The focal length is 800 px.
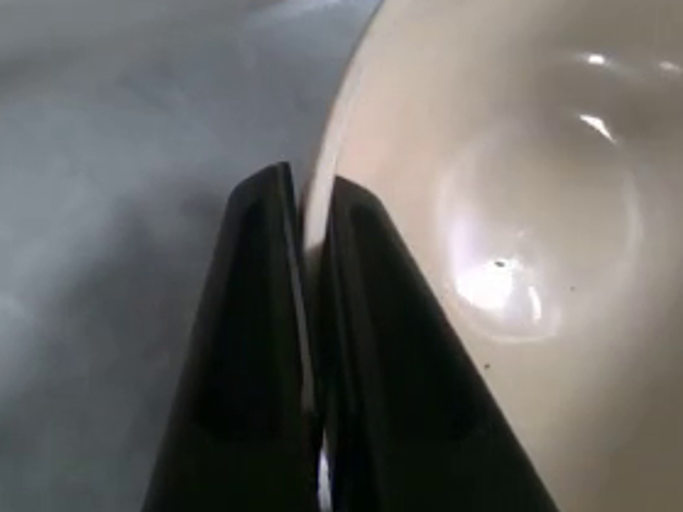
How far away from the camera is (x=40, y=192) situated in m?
0.680

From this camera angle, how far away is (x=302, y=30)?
0.750 meters

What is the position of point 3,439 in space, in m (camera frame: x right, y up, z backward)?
(-0.295, -0.161, -0.665)

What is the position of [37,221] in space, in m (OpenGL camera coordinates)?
(-0.270, 0.030, -0.679)

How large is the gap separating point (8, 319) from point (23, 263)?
0.168 ft

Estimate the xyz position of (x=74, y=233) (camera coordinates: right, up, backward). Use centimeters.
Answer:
(-23.9, 2.0, -68.7)

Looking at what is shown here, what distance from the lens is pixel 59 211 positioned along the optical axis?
0.684 meters

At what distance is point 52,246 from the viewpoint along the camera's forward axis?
2.235 ft

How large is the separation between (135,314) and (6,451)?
164 millimetres

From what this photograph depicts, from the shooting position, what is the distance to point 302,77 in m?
0.747

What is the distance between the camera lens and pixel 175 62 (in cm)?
71.9

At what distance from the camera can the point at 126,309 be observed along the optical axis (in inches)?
27.37

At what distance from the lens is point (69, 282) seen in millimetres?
684

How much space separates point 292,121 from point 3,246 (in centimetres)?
28.6

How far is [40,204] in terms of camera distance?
68.0cm
